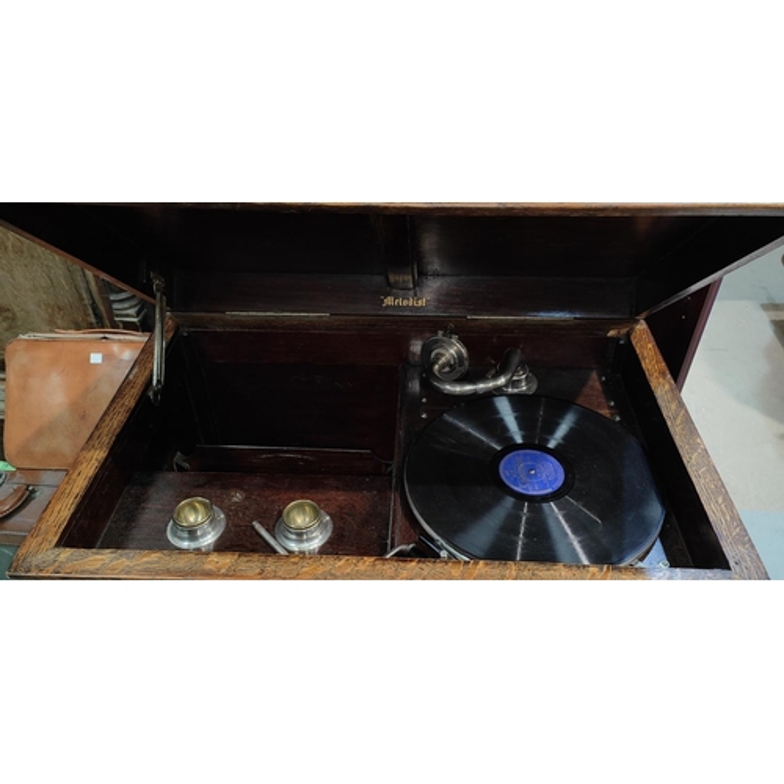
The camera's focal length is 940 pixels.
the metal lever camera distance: 100.7 cm
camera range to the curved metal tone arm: 104.4 cm
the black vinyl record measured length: 25.8 cm
